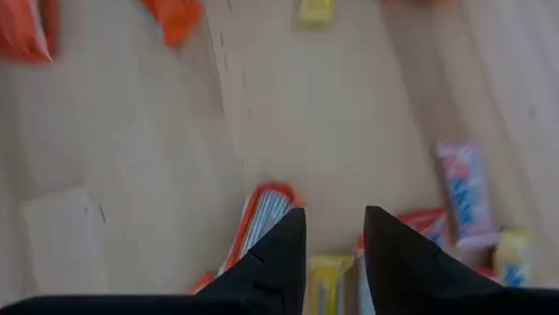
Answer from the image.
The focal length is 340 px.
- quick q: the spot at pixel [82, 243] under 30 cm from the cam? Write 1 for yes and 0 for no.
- 1
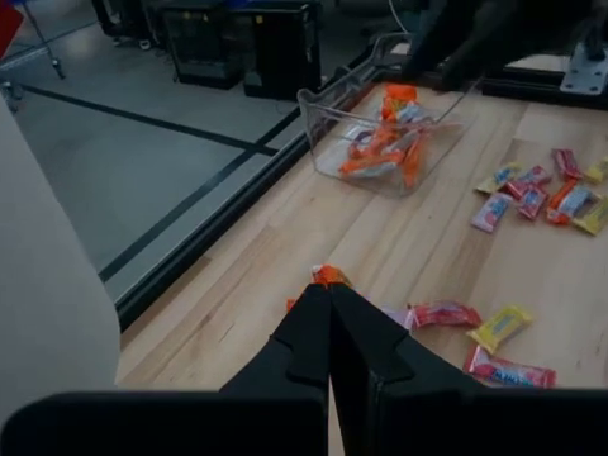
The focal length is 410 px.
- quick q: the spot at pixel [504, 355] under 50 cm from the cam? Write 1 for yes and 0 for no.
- 1
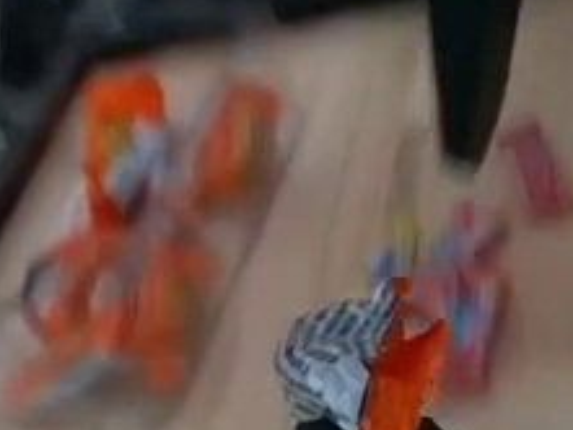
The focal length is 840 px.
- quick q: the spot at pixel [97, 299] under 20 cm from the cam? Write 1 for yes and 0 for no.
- 0
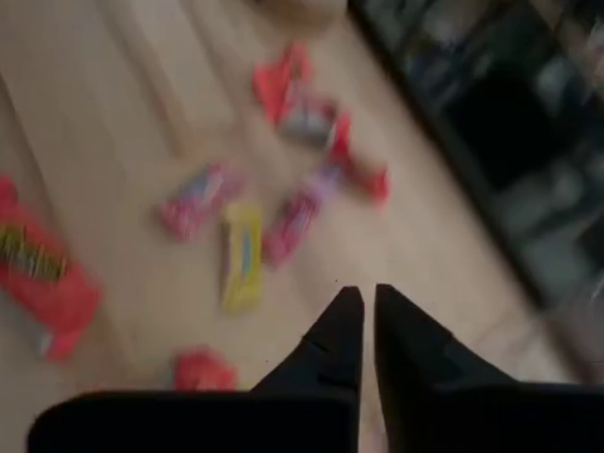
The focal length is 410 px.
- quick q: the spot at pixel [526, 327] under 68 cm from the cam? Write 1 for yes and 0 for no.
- 1
